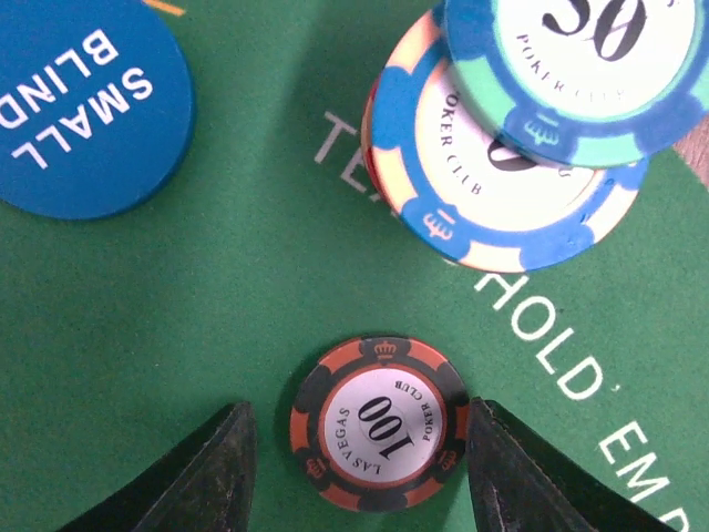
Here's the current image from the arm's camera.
Query: I want to know how far the blue SMALL BLIND disc at (83, 100) is from the camera.
Result: Approximately 8.6 centimetres
Query: I'm aiming for the blue SMALL BLIND disc at (83, 100): left or right from here?
Result: Left
Query: wrist view, fingers at the blue SMALL BLIND disc at (83, 100), up or down?
Result: Up
